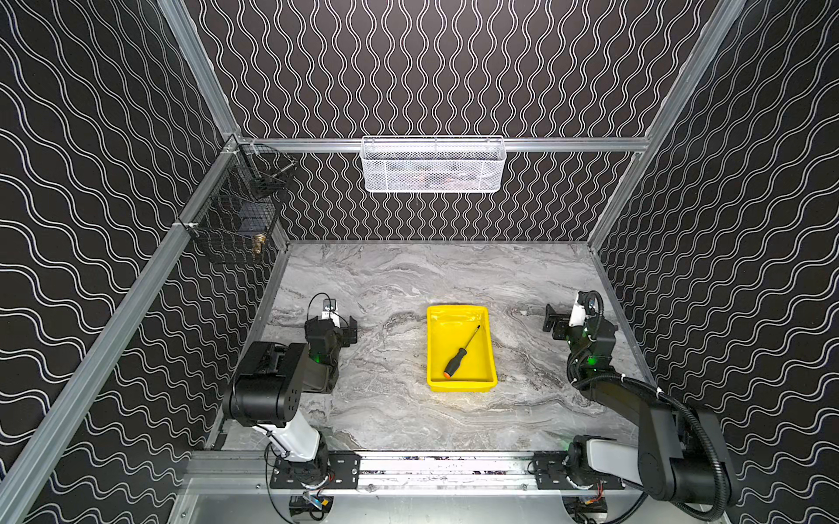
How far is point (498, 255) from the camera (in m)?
1.20
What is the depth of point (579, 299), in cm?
78.3
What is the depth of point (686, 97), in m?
0.83
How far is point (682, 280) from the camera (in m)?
0.83
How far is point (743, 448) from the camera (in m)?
0.66
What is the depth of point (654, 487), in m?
0.44
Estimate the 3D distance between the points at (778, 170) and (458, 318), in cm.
75.6
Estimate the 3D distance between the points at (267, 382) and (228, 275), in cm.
56.0
